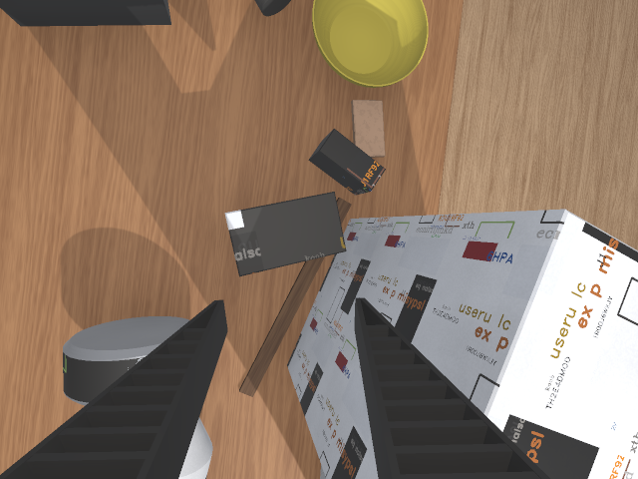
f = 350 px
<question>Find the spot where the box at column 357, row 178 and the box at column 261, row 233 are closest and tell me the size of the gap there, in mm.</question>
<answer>33</answer>
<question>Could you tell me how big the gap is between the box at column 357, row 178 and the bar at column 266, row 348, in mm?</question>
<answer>10</answer>
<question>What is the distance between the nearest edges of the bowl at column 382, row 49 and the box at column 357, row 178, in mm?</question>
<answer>46</answer>
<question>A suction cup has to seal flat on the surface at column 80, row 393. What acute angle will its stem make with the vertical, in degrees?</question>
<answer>31</answer>
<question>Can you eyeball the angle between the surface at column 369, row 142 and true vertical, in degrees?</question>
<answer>90</answer>
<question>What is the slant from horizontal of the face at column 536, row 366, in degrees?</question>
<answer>0</answer>
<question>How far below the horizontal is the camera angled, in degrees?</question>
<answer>77</answer>
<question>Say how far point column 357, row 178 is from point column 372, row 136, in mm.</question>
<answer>61</answer>
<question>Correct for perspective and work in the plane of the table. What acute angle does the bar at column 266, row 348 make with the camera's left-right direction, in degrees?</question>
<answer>62</answer>
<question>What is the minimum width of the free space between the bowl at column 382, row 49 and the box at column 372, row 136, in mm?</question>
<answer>13</answer>
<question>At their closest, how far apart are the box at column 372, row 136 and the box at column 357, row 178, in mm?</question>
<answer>5</answer>
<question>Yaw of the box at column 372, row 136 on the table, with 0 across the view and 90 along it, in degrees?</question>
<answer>86</answer>
